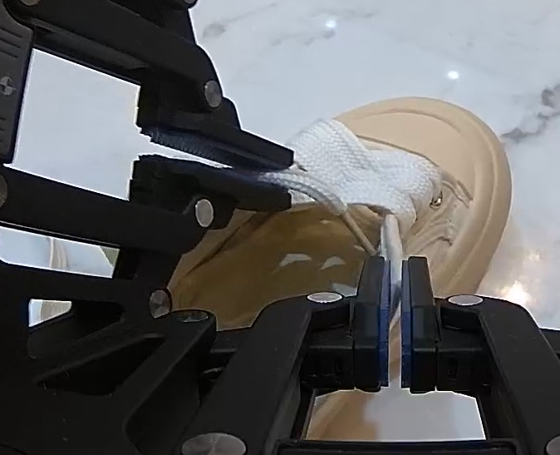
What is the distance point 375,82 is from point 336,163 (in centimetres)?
17.0

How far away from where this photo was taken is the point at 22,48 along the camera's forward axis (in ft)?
0.35

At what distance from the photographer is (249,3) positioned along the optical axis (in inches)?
16.91

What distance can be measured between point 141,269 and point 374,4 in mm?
351

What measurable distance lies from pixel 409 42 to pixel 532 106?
0.10 m

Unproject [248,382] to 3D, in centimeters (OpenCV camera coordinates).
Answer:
(-0.4, 1.9, 7.6)

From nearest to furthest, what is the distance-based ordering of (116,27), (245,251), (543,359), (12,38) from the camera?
(543,359) < (12,38) < (116,27) < (245,251)

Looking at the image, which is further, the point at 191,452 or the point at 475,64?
the point at 475,64

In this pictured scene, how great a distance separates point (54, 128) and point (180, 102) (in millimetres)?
231

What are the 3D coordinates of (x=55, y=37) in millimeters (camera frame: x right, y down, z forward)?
(-47, -36, 117)

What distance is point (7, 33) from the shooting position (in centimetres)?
10.2

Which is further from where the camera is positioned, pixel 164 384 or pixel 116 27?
pixel 116 27

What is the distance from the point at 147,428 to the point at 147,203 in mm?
82

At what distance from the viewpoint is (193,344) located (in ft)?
0.29

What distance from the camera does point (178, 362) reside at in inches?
3.25

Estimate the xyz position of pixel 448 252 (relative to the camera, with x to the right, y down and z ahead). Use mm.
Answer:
(63, 10, 231)

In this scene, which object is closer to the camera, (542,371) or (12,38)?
(542,371)

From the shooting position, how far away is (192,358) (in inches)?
3.43

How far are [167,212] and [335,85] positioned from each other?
0.25 m

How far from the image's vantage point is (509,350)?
8.1cm

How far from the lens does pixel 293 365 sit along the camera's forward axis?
81 millimetres

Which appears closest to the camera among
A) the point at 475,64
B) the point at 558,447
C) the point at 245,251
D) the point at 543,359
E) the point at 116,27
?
the point at 558,447

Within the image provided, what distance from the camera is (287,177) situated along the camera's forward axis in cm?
18.1
